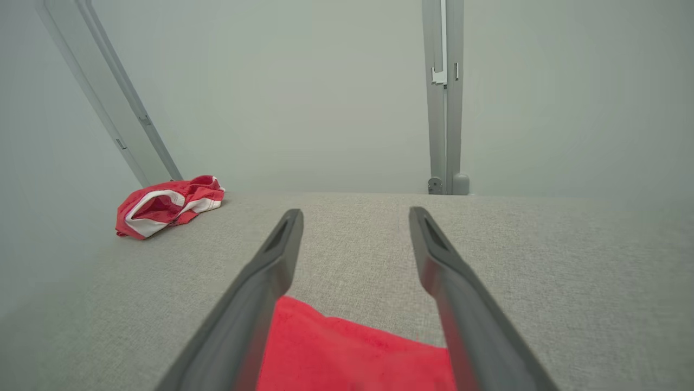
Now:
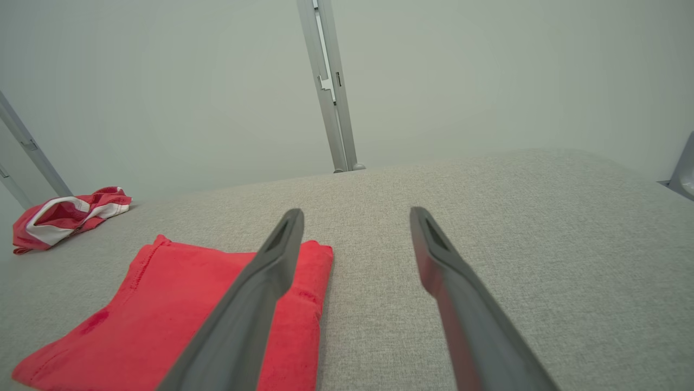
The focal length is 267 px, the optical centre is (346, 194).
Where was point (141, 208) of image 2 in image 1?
[232, 206]
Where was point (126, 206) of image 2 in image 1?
[218, 202]
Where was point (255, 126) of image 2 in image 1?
[348, 121]
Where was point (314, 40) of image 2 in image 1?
[433, 23]
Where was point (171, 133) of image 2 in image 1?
[264, 122]
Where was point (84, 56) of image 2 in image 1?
[190, 41]
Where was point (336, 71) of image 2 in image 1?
[454, 62]
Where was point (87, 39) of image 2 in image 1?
[193, 23]
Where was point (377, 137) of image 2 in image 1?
[493, 145]
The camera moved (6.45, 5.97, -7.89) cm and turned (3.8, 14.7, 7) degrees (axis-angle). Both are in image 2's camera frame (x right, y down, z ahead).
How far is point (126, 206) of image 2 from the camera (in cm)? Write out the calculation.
In image 1: (218, 202)
Lens distortion: small
Corrected for the turn = (218, 202) rotated by (-3.8, -14.7, -7) degrees = (122, 246)
Shift in y = 246 − 206 = 40 px
Pixels from centre = 246 − 194 = 52 px
Depth = (focal length × move down − pixels from centre × move ahead) ÷ shift = (267 × 5.97 − 52 × (-7.89)) ÷ 40 = (1593.99 − (-410.28)) ÷ 40 = 2004.27 ÷ 40 = 50.1 cm
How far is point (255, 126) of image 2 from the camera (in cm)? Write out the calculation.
In image 1: (348, 121)
Lens distortion: small
Corrected for the turn = (348, 121) rotated by (-3.8, -14.7, -7) degrees = (271, 142)
Shift in x = 271 − 255 = 16 px
Pixels from centre = 271 − 346 = -75 px
Depth = (focal length × move right − pixels from centre × move ahead) ÷ shift = (267 × 6.45 − (-75) × (-7.89)) ÷ 16 = (1722.15 − 591.75) ÷ 16 = 1130.4 ÷ 16 = 70.7 cm
